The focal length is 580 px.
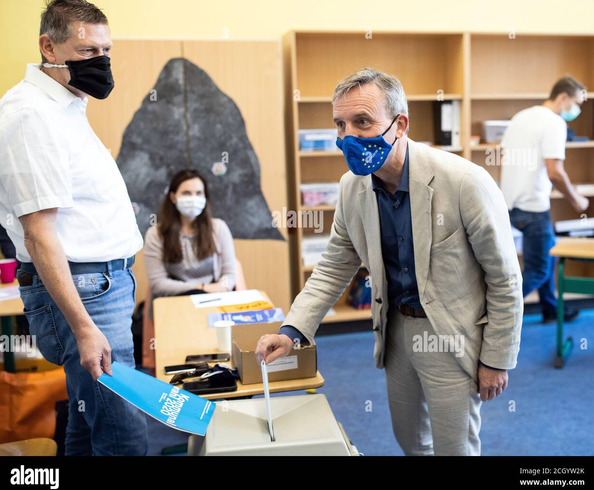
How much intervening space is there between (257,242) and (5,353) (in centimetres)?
169

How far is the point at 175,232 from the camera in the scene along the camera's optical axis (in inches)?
115

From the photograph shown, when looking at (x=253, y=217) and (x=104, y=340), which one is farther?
(x=253, y=217)

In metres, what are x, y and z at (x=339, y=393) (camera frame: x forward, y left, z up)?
(3.08, -0.23, -0.79)

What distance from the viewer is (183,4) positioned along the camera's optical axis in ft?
9.61

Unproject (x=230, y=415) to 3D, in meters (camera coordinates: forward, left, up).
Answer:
(1.12, 0.13, -0.33)

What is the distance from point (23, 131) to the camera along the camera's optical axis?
1.25 metres

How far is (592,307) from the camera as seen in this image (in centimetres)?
438

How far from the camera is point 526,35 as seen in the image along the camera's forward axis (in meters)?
4.16

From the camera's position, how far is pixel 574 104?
3723 mm

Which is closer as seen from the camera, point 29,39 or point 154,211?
point 29,39

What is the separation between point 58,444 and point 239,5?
277 centimetres

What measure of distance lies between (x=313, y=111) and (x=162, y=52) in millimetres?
1149

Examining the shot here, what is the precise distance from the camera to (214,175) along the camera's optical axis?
3668mm

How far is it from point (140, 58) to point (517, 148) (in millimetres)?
2419

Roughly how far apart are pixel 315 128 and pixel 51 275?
10.1 feet

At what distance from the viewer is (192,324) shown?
2.05 m

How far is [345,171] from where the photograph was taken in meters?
4.17

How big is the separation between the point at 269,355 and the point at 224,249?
1677mm

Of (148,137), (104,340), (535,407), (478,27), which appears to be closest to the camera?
(104,340)

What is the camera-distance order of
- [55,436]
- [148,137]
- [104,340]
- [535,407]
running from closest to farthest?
[104,340] < [55,436] < [535,407] < [148,137]

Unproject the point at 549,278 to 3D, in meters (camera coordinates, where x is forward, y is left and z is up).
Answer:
(4.02, -1.76, -0.23)

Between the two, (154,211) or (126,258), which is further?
(154,211)
